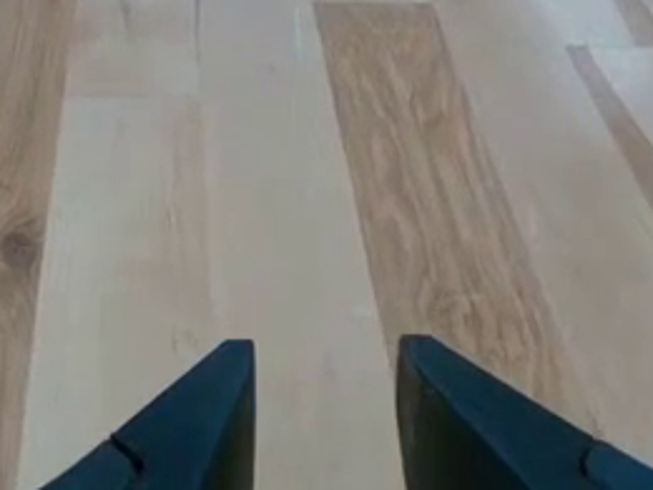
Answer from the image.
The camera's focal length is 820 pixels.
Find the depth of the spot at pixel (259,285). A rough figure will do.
~21 cm

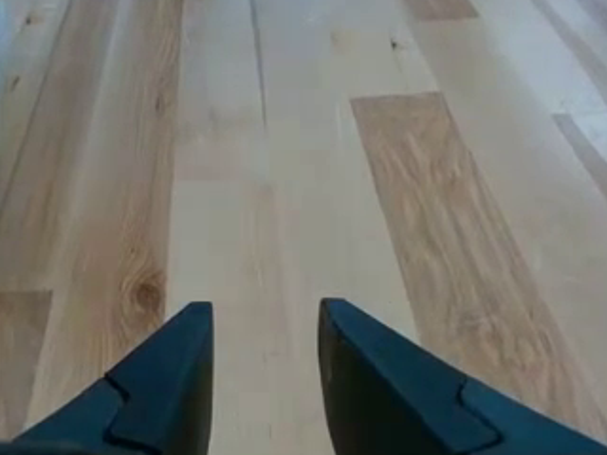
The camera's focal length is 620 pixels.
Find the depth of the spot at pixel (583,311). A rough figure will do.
~23 cm

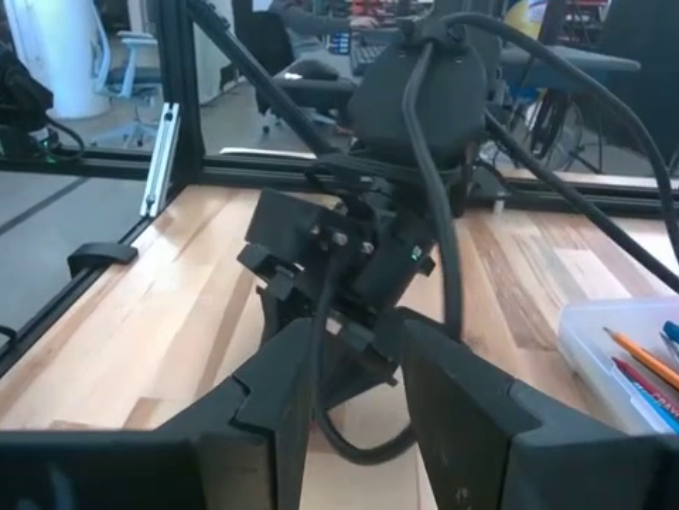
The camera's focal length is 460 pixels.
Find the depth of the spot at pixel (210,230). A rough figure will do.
~51 cm

